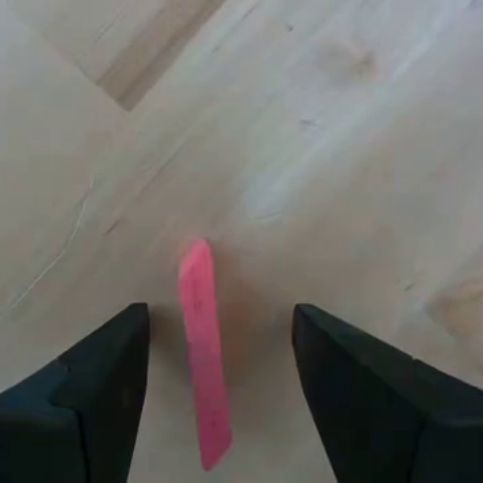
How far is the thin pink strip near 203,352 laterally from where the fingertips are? 5 mm left to line up with the thin pink strip near 203,352.
